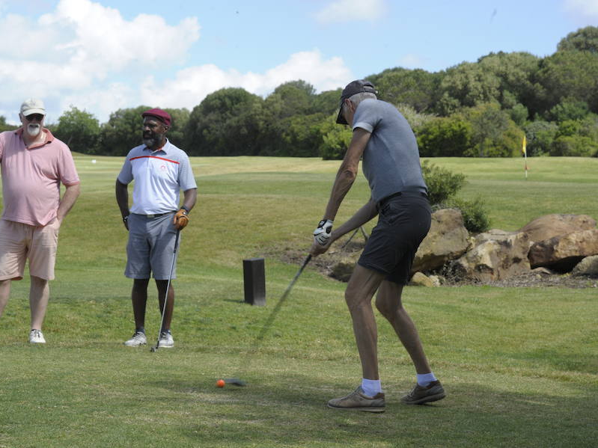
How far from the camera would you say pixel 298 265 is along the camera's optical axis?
2036 centimetres

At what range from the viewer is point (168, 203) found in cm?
859

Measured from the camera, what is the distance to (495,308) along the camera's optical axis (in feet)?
46.1

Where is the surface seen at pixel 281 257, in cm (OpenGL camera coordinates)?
(-50, -94, -2112)

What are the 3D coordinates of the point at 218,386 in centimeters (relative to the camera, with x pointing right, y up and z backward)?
(-62, -125, -580)

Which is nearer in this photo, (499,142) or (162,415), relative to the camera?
(162,415)

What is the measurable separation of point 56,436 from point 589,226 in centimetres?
1790

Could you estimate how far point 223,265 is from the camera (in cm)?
2063

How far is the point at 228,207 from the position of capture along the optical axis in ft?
90.4

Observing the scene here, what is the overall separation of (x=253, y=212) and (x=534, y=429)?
875 inches

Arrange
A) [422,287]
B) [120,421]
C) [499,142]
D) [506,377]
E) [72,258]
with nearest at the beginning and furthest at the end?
[120,421]
[506,377]
[422,287]
[72,258]
[499,142]

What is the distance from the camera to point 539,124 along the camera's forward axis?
244 ft

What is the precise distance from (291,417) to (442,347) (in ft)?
21.5

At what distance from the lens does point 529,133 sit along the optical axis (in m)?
73.0

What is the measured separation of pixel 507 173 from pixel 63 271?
3351 centimetres

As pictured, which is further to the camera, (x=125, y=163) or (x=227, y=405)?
(x=125, y=163)

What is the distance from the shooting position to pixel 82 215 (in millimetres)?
26805

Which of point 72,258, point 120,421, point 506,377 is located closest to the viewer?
point 120,421

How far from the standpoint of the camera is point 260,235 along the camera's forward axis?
921 inches

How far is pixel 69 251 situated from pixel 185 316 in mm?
11722

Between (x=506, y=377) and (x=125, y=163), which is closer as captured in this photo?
(x=506, y=377)

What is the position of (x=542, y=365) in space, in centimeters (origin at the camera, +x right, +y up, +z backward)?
(304, -176, -946)

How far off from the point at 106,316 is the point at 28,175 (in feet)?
10.7
